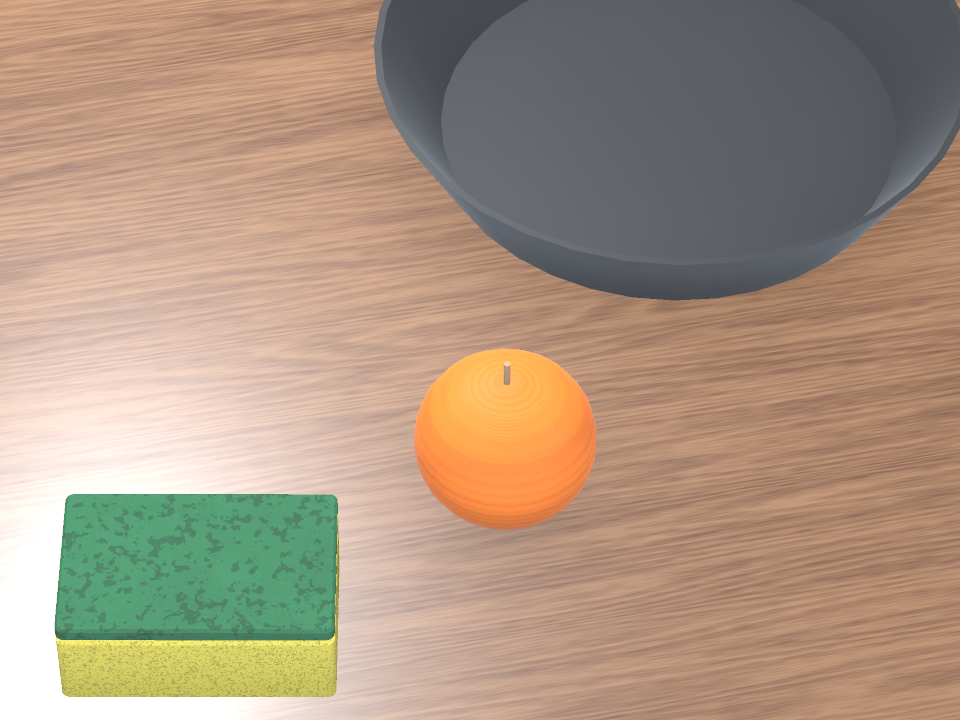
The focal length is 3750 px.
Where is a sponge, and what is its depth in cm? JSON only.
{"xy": [198, 595], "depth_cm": 131.9}
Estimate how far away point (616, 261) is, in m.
1.428
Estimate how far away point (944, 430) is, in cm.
142.8
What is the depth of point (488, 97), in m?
1.543
